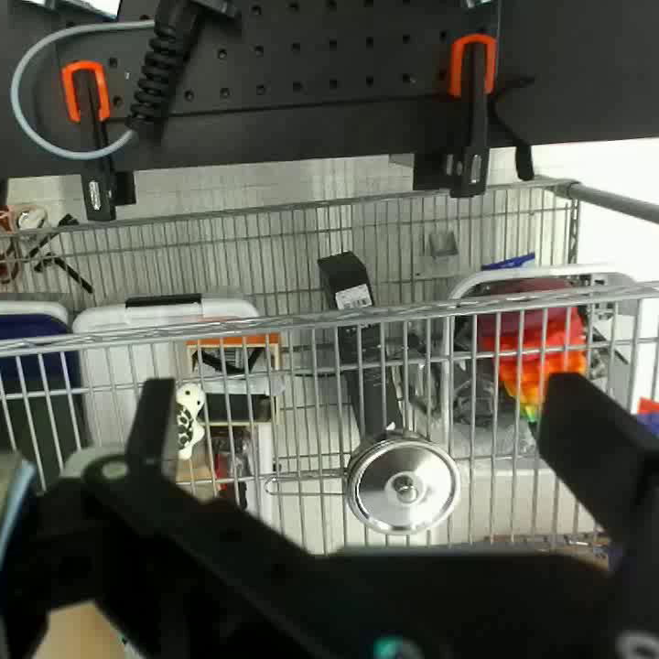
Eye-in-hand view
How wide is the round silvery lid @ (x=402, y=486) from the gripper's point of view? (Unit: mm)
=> about 101 millimetres
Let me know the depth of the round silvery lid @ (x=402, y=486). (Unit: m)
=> about 0.614 metres
